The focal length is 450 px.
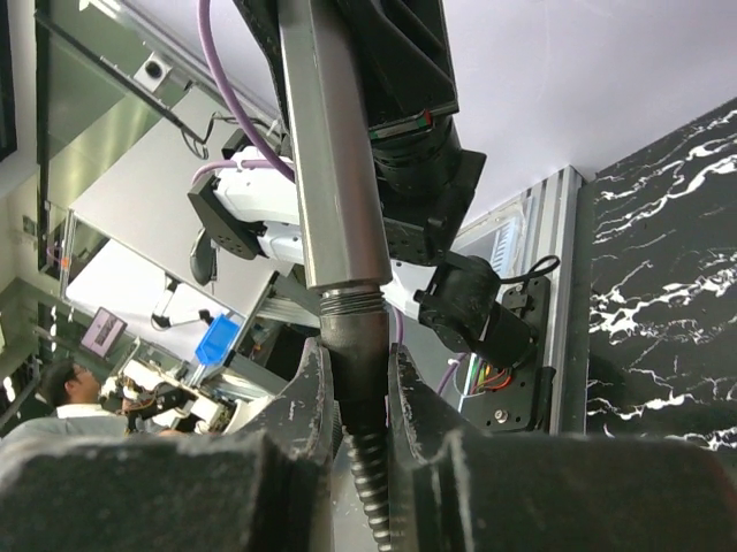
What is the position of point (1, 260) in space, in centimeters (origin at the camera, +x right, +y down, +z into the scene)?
(-323.5, -17.9, 388.3)

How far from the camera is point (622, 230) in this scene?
0.505m

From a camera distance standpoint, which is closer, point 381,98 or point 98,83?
point 381,98

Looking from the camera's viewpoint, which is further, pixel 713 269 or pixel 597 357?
pixel 597 357

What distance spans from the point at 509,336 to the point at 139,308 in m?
3.046

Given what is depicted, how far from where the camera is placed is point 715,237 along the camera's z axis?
405 mm

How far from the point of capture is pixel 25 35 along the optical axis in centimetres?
291.2

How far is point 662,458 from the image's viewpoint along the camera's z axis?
0.106 feet

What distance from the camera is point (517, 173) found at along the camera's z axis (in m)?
0.709

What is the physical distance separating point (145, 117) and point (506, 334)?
3.946 m

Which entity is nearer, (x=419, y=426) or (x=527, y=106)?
(x=419, y=426)

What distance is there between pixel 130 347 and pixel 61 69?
2.050 metres

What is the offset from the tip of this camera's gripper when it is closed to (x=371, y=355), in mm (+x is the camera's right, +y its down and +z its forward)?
(1, 2, -18)

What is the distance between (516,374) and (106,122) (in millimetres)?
4133

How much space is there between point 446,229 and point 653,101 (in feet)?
1.347

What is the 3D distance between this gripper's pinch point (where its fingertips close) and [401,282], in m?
0.316

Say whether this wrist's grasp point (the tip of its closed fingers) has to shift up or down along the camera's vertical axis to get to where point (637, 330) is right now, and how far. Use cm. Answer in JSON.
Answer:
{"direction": "down", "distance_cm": 2.7}

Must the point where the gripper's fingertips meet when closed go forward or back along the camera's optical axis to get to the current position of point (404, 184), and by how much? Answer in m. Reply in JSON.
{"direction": "forward", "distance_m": 0.153}

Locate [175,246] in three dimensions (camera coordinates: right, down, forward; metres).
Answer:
(-0.944, -0.164, 2.149)

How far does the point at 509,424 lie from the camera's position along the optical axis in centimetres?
7.2

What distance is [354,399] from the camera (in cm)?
13.0

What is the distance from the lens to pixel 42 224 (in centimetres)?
386.8

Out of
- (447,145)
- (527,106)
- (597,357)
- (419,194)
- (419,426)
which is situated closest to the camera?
(419,426)

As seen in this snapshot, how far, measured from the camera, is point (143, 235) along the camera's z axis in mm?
2120

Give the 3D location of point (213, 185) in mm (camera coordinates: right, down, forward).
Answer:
(-157, -94, 444)

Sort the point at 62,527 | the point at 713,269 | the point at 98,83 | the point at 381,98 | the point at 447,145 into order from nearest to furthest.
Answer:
the point at 62,527, the point at 381,98, the point at 447,145, the point at 713,269, the point at 98,83

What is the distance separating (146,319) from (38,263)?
176.6cm
